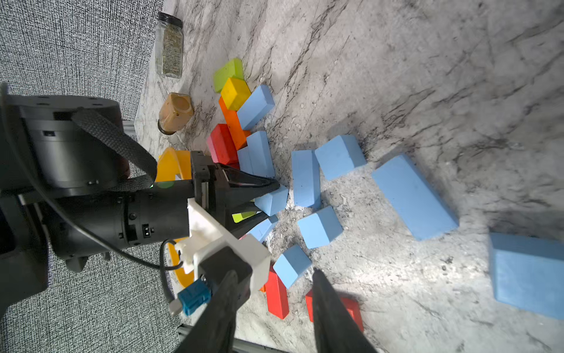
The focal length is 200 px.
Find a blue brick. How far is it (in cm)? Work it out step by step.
Pixel: (292, 262)
Opposite edges: (279, 276), (304, 253)
Apparent span = sqrt((304 - 279)^2 + (276 - 253)^2) = 34 px
Physical span ≈ 4.1 cm
Distance from the camera = focal length * physical span / apparent span = 200 * 4.1 / 34 = 24.1 cm
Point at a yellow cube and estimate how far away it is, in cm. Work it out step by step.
Pixel: (236, 92)
Opposite edges: (225, 104), (244, 80)
Apparent span = sqrt((244 - 225)^2 + (104 - 80)^2) = 31 px
Physical span ≈ 4.2 cm
Distance from the camera = focal length * physical span / apparent span = 200 * 4.2 / 31 = 27.1 cm
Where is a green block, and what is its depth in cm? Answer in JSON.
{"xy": [232, 70], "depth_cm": 29.6}
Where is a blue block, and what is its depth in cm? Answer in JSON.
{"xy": [429, 219], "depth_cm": 14.6}
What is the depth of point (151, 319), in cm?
67.0
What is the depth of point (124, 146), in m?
0.14
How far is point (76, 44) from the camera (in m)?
0.52
